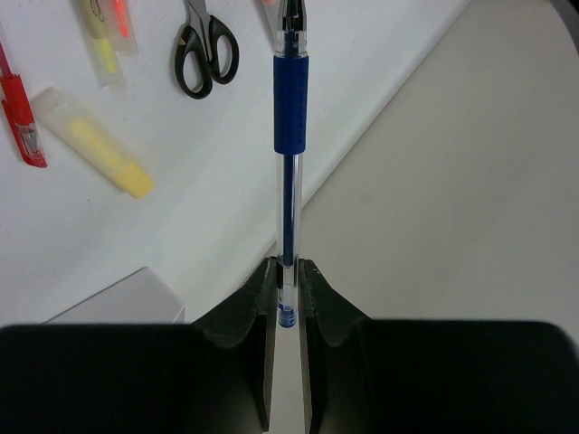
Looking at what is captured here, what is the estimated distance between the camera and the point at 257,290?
10.3 centimetres

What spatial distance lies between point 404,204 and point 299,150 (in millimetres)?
558

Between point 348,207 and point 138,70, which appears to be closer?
point 138,70

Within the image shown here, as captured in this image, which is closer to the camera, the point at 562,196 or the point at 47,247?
the point at 47,247

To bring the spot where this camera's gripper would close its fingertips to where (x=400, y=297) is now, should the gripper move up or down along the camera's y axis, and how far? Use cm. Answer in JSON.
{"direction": "down", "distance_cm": 11.6}

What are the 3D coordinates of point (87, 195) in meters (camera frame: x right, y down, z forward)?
(-0.167, -0.017, 0.296)

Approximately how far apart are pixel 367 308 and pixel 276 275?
507mm

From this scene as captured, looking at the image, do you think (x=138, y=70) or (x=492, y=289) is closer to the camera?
(x=138, y=70)

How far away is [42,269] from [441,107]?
2.173 ft

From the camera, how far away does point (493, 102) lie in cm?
63.6

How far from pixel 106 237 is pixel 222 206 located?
0.157 metres

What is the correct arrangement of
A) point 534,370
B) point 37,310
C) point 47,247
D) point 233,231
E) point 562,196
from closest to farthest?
point 534,370
point 47,247
point 37,310
point 233,231
point 562,196

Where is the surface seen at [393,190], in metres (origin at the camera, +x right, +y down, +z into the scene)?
(0.195, -0.046, 0.645)

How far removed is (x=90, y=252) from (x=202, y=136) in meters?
0.154

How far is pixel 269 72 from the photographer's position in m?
0.378

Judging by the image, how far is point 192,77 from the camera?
304mm

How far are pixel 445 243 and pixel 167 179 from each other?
463 millimetres

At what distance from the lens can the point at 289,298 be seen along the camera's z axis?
5.57 inches

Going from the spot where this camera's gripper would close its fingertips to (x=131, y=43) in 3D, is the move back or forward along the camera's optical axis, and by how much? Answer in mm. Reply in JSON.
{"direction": "forward", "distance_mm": 97}

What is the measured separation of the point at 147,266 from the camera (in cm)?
41.8

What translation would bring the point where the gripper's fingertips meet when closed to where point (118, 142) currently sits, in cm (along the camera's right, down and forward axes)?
(-13.6, -8.0, 13.9)

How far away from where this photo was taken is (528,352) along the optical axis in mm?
32

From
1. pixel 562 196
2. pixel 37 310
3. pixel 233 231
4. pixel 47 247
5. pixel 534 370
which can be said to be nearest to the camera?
pixel 534 370

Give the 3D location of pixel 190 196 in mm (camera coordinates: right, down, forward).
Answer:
(-108, -21, 402)

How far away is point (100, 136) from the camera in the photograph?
26.6 cm

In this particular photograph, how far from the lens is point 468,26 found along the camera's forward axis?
688 mm

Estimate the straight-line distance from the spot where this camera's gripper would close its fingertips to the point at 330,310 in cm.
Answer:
6.2
